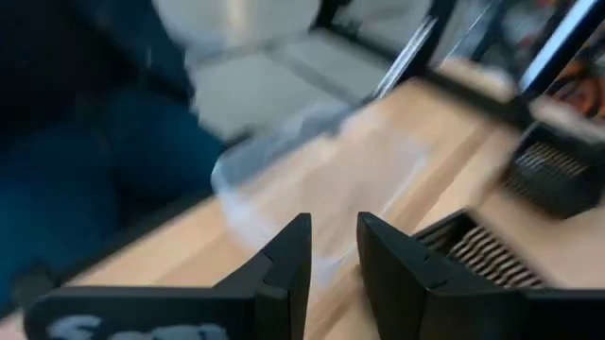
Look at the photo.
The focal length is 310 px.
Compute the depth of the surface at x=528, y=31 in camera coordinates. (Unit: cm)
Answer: The surface at x=528, y=31 sits about 227.0 centimeters away.
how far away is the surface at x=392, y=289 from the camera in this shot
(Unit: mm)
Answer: It's about 74 millimeters away.
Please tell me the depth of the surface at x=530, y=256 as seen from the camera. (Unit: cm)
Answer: It's roughly 34.6 centimeters from the lens.
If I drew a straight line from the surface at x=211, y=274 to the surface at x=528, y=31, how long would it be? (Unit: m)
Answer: Straight line: 2.890 meters.
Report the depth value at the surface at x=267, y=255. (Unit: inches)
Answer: Estimated at 2.8 inches.
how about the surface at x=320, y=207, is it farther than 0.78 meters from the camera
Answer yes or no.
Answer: No.
